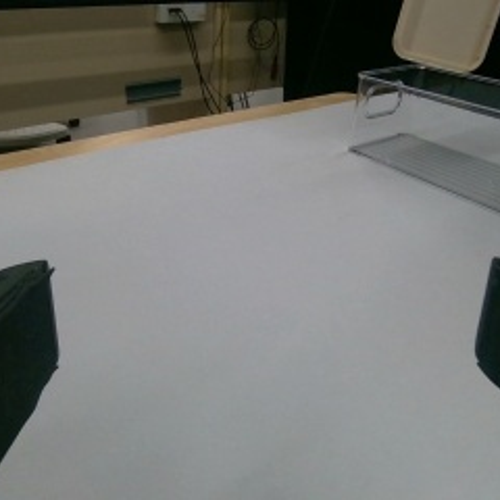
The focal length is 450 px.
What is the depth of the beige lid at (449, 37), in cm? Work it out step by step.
Real size ≈ 9.1 cm
Edge pixels: (392, 37), (490, 37)
Apparent size = 490 − 392 = 98 px
Distance from the camera = focal length × real size ÷ apparent size = 450 × 9.1 ÷ 98 = 41.8 cm
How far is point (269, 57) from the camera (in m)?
1.730
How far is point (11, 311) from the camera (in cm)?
7.5
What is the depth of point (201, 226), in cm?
31.8
